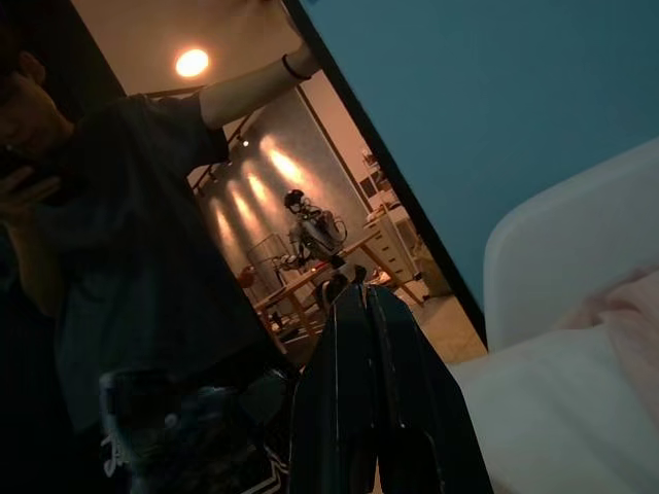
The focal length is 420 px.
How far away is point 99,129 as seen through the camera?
829 mm

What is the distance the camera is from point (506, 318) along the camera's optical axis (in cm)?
42.3

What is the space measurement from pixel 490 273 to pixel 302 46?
43.2 cm

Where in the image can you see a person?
(124, 268)

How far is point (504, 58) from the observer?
1.462 ft

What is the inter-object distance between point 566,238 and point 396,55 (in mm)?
297

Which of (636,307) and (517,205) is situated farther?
(517,205)

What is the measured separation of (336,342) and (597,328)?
0.777 feet

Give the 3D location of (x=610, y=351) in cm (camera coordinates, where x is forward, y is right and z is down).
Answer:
(23.0, 15.5, 6.1)

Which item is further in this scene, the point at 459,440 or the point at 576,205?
the point at 576,205

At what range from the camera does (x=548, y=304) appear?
1.333 feet

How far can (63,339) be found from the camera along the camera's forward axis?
0.84m

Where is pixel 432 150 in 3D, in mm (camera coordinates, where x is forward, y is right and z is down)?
(532, 130, -116)

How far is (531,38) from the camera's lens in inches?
16.68

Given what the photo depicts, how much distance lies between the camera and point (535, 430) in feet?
0.78

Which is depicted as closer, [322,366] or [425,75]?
[322,366]

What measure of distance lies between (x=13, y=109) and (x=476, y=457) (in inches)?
37.40

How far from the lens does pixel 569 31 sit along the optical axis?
1.318 ft
